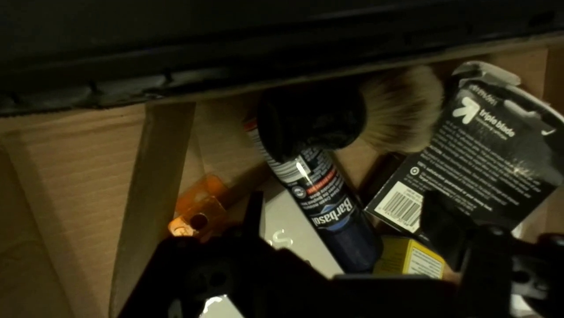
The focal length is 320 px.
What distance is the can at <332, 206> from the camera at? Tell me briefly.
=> The depth is 19.7cm.
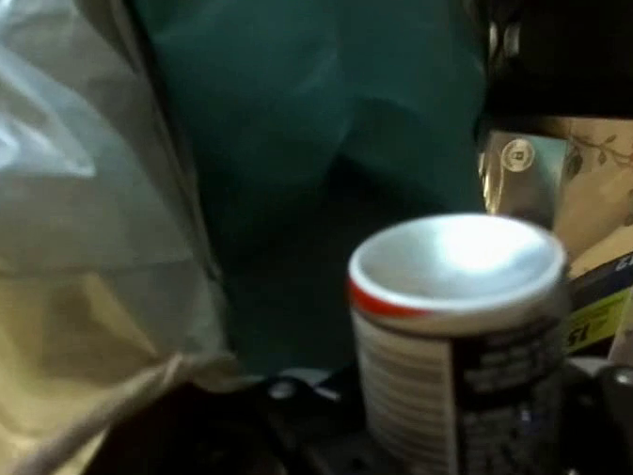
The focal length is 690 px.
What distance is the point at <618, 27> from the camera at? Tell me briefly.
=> The depth is 30.5cm.
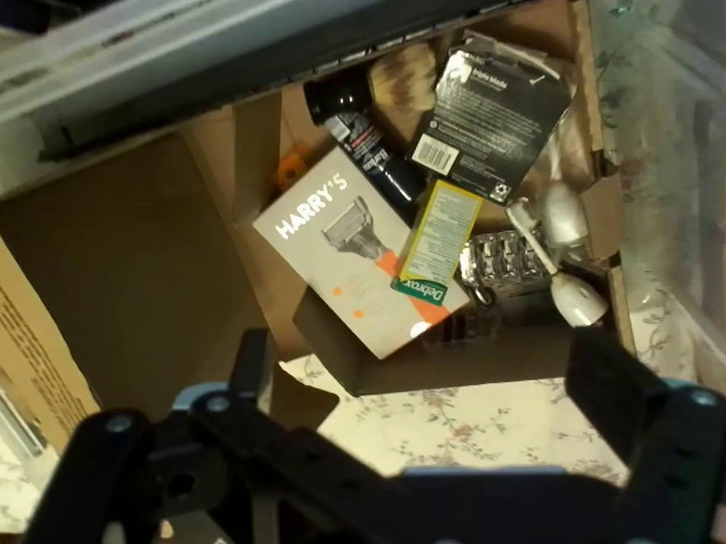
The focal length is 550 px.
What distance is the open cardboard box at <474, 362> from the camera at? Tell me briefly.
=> The depth is 50.8cm.
